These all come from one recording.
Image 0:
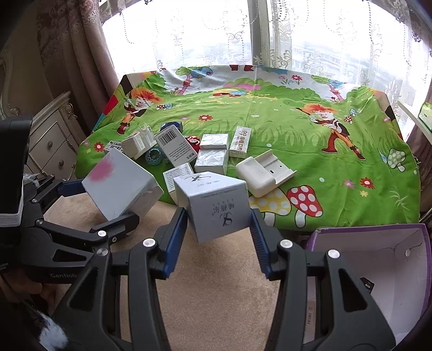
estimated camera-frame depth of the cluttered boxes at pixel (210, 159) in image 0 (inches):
9.8
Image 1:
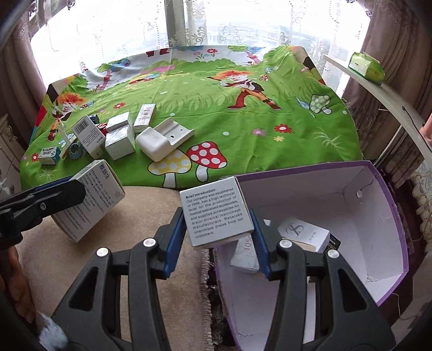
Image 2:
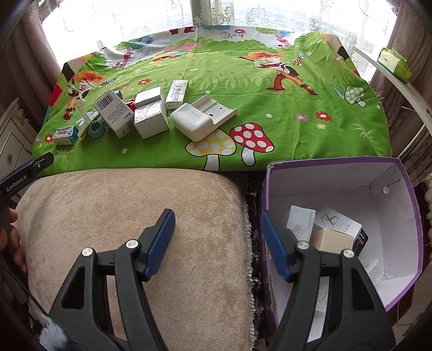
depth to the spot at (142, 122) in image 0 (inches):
17.5
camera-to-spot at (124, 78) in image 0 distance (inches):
17.5
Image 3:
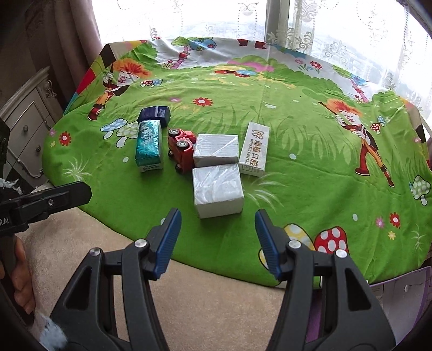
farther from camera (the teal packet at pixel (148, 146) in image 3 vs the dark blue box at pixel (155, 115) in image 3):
dark blue box
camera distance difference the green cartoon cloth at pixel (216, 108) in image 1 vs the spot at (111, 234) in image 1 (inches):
7.8
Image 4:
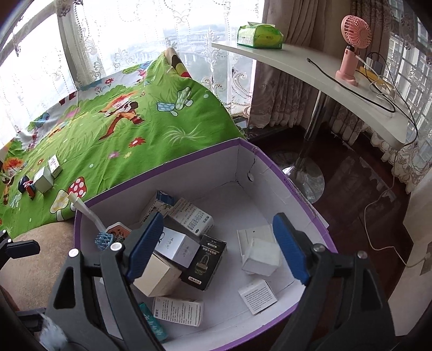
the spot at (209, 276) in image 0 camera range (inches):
4.8
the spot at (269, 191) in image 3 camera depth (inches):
7.1
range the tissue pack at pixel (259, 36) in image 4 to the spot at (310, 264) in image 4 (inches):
22.0
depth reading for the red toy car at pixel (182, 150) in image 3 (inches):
6.9
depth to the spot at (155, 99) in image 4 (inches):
14.0
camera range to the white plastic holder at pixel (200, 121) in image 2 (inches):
8.1
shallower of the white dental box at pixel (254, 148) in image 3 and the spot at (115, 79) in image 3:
white dental box at pixel (254, 148) in image 3
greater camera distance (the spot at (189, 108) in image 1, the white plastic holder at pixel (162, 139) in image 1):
spot at (189, 108) in image 1
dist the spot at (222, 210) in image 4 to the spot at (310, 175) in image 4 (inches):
34.4
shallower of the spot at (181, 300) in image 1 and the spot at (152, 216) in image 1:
spot at (181, 300) in image 1
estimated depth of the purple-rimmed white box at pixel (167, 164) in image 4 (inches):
9.3
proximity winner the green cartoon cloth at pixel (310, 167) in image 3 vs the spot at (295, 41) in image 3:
green cartoon cloth at pixel (310, 167) in image 3
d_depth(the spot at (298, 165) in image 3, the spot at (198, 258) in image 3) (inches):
2.5
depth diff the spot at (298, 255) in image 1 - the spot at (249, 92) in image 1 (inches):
-12.1
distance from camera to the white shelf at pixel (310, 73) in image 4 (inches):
10.7
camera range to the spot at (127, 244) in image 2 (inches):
2.8
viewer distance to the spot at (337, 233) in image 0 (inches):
6.8
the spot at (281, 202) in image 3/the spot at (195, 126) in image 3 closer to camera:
spot at (281, 202) in image 3
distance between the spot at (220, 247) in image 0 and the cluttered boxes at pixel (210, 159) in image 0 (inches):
5.3
